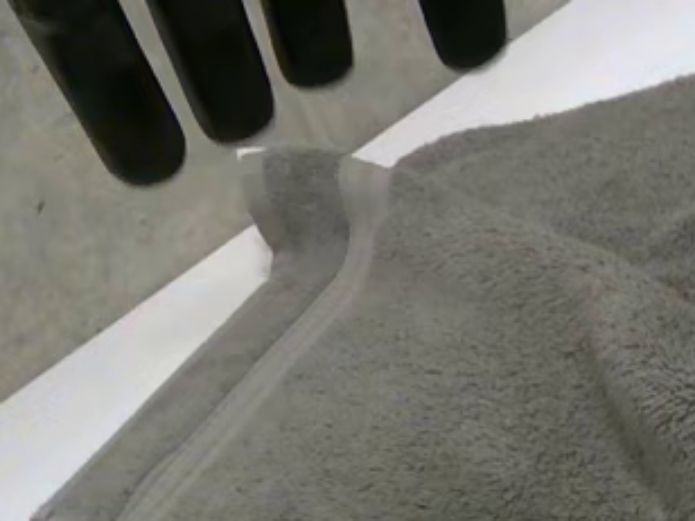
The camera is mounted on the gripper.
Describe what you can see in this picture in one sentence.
A soft fabric item with a smooth stitched band along its edge lies on a white surface, with the tips of four gripper fingers above it and a speckled surface beyond.
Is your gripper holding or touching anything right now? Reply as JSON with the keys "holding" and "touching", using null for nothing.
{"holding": null, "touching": null}
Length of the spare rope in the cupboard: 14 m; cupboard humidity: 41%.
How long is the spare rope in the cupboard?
14 m
Seen from the camera, which is farther off, the surface at (249, 427) or the surface at (48, 156)?
surface at (48, 156)
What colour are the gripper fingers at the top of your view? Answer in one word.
Black
distance from camera to the surface at (411, 242)? (in cm) Leave out the unit.
44.0
i need the depth for the towel at (605, 449)
(in cm) Leave out the unit.
26.8
